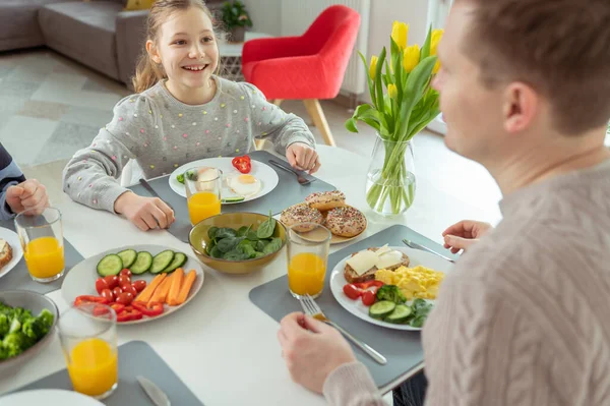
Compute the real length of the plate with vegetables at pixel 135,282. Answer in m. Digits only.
0.27
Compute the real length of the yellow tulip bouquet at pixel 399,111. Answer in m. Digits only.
0.41
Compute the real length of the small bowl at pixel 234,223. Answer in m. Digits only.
0.20
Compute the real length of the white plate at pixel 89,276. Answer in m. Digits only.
0.27
